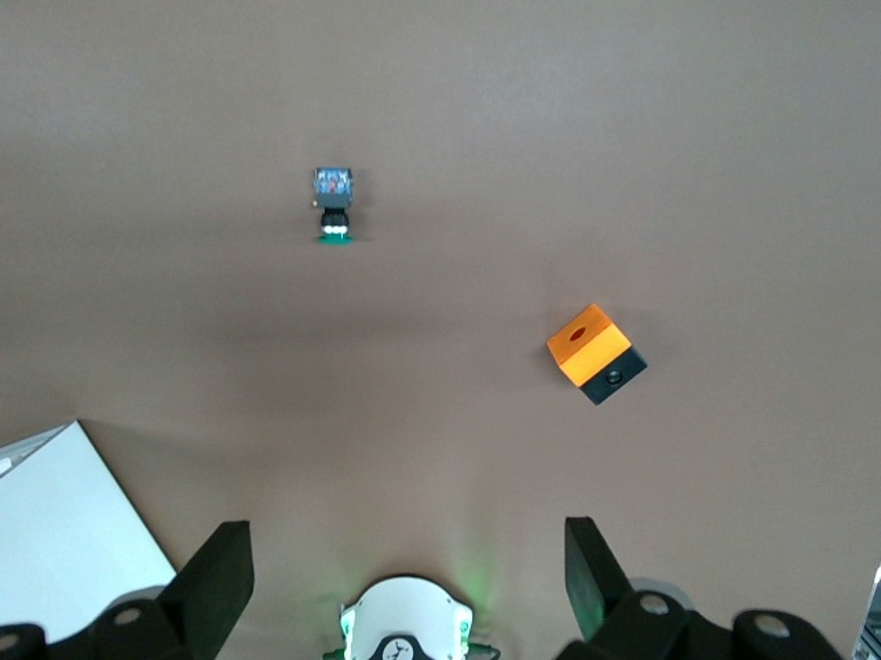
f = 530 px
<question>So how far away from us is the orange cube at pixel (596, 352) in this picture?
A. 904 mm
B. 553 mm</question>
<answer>B</answer>
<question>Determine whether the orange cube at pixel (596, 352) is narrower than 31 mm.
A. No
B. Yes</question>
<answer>A</answer>
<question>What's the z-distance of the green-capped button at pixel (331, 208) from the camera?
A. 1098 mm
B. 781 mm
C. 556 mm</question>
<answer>C</answer>
